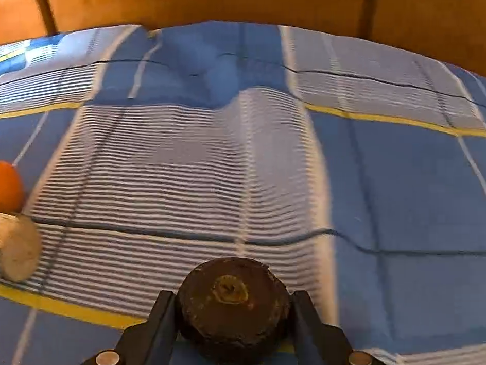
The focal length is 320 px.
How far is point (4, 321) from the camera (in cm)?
12.1
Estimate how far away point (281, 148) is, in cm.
16.6
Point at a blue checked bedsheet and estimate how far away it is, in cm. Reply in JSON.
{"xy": [394, 188], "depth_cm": 16.5}
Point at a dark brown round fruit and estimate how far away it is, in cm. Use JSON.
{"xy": [233, 318], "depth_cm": 10.1}
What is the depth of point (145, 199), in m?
0.165
